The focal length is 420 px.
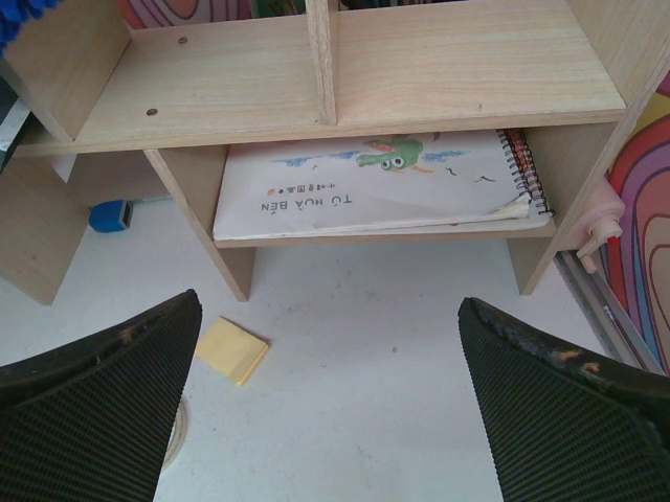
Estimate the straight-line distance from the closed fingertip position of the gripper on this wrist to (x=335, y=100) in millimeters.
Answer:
159

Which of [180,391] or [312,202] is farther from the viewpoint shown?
[312,202]

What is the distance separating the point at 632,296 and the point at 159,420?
0.530m

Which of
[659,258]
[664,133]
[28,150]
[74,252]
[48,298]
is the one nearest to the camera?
[28,150]

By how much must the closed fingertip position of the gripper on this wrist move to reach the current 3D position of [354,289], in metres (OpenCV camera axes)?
(0.026, 0.022, 0.337)

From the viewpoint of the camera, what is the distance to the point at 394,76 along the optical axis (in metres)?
0.294

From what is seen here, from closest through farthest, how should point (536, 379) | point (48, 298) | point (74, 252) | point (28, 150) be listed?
point (536, 379) → point (28, 150) → point (48, 298) → point (74, 252)

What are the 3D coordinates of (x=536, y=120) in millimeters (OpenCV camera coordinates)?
(131, -87, 265)

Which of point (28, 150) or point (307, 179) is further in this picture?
point (307, 179)

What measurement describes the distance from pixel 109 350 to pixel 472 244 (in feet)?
1.542

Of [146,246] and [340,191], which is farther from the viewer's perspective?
[146,246]

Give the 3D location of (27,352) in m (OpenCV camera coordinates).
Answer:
(-0.358, 0.114, 0.480)

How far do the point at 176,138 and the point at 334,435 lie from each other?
0.301 m

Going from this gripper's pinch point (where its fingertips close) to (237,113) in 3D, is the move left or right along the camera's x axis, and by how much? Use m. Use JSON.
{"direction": "left", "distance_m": 0.066}

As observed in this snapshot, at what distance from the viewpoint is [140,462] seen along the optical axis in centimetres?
10.4

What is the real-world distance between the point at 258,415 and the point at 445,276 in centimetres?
25.7

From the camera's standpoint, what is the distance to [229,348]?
45.4 centimetres

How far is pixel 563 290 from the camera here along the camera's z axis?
1.515 ft

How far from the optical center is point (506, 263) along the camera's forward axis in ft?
1.596

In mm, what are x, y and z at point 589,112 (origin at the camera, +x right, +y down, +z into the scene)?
(161, -90, 258)

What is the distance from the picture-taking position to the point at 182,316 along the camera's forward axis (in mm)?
131

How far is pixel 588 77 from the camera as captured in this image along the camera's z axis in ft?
0.897

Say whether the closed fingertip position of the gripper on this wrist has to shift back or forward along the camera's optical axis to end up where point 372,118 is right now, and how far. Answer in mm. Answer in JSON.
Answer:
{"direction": "forward", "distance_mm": 122}

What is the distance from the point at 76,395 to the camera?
7.8cm

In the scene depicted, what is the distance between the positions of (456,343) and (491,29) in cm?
29.4

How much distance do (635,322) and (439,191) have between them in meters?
0.305

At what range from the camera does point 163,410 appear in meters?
0.118
